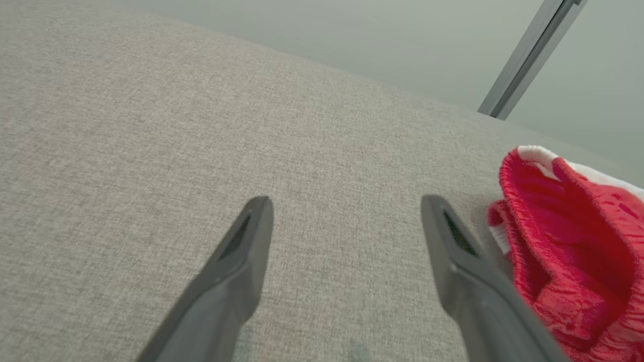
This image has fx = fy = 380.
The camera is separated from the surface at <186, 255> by 164 mm.
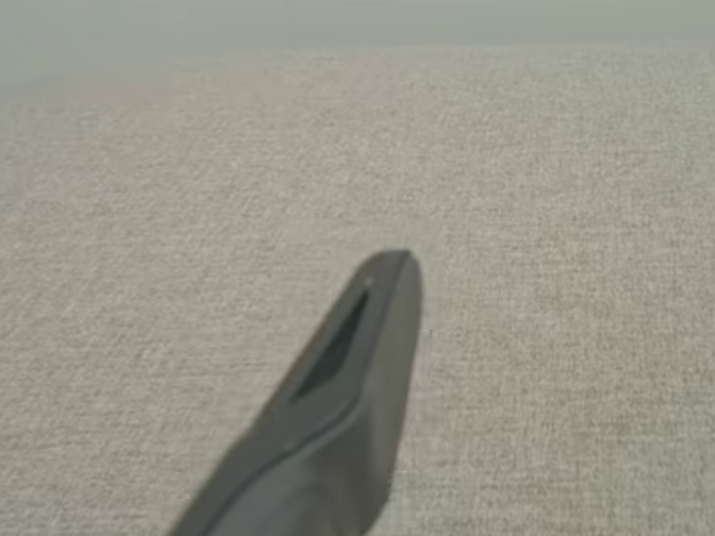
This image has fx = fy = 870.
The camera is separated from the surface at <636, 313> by 237 mm.
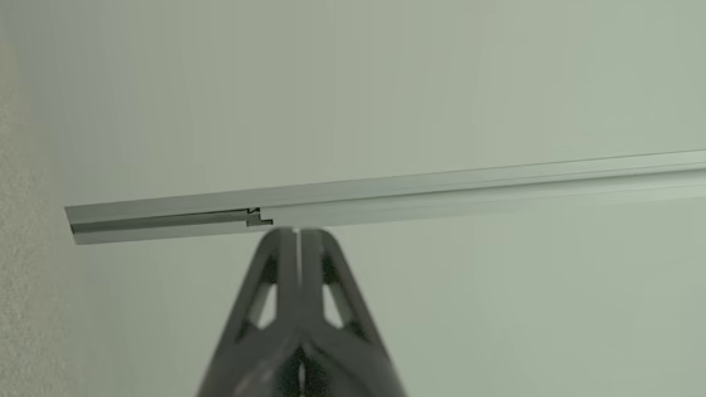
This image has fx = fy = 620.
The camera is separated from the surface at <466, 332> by 829 mm.
